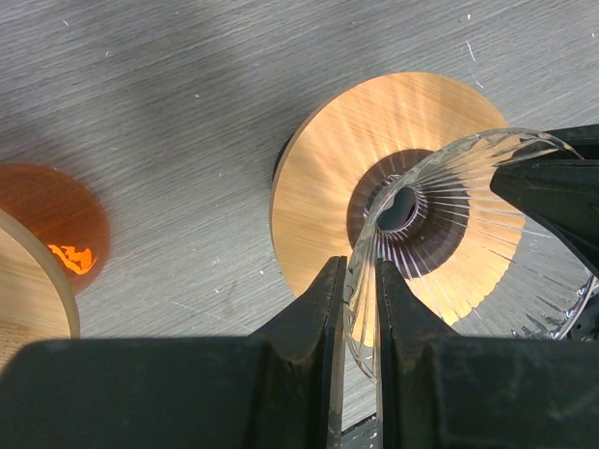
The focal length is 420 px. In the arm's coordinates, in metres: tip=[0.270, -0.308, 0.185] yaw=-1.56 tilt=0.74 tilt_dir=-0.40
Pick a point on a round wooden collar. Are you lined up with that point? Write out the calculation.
Round wooden collar: at (15, 306)
Spot straight below the gripper: (331, 247)
Error right in the image ≈ -0.113 m
Error up in the image ≈ -0.010 m
Image right, in the arm's axes = (cos(yaw), sin(yaw)) = (cos(-1.56), sin(-1.56)) = (0.011, -1.000)
Image up, in the arm's axes = (-sin(yaw), cos(yaw)) = (1.000, 0.011)
Move = error right × image right + error up × image up = -0.113 × (0.011, -1.000) + (-0.010) × (1.000, 0.011) = (-0.011, 0.113) m
Goal = tip + move = (0.270, -0.308) + (-0.011, 0.113) = (0.259, -0.195) m
Distance to move = √((-0.011)² + 0.113²) = 0.114 m
Lined up (within 0.02 m)? 0.114 ≥ 0.02, so no
